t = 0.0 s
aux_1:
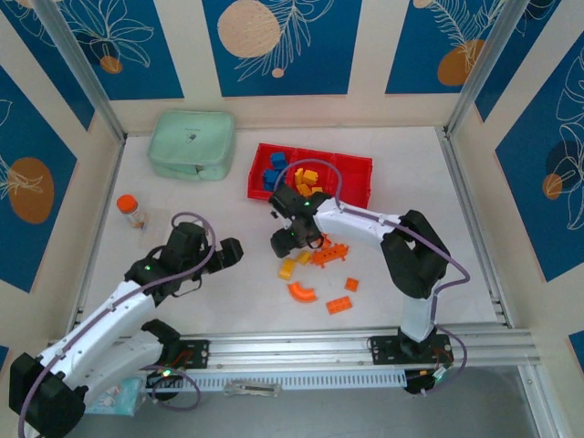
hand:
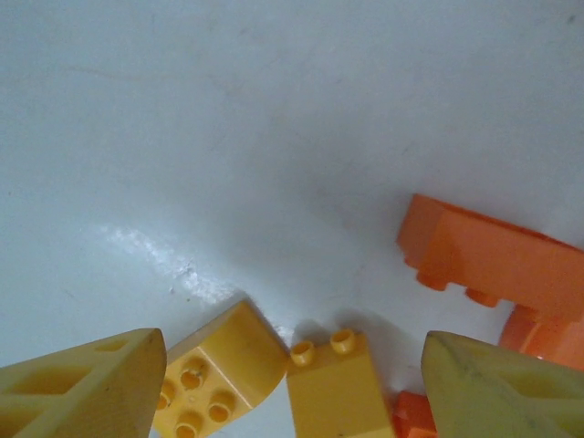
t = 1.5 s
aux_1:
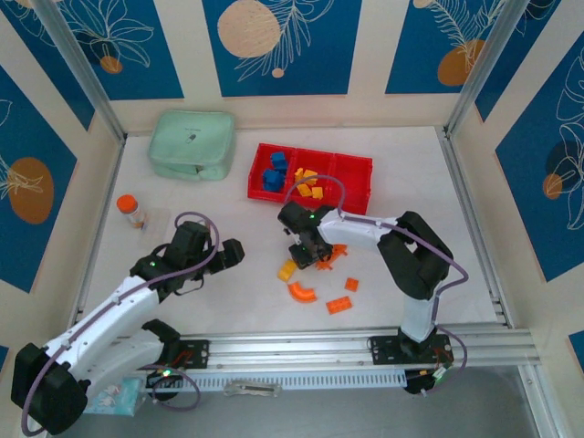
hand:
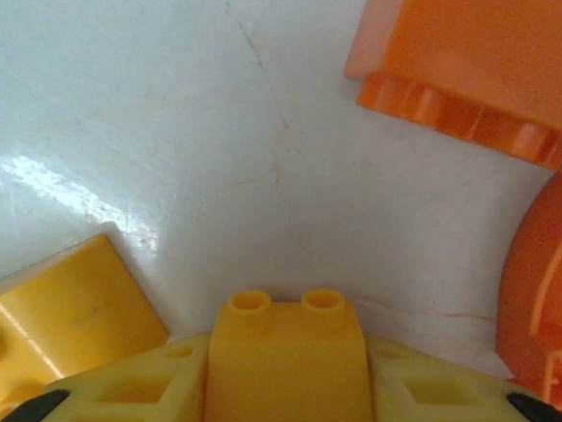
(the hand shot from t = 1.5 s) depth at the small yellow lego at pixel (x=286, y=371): 7.2 cm.
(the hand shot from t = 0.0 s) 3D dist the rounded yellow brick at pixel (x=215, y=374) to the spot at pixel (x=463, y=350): 8.6 cm.
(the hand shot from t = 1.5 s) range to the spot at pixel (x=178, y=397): 6.3 cm.
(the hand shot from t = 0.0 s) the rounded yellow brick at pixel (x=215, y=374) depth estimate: 12.7 cm.
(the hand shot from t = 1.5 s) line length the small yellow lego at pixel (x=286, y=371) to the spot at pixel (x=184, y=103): 5.7 cm.
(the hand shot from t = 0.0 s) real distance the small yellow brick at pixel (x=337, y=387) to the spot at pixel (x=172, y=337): 7.1 cm.
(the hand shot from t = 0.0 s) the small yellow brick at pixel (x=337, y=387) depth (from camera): 12.2 cm.
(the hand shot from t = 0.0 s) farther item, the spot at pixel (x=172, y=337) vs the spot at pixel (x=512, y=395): The spot at pixel (x=172, y=337).
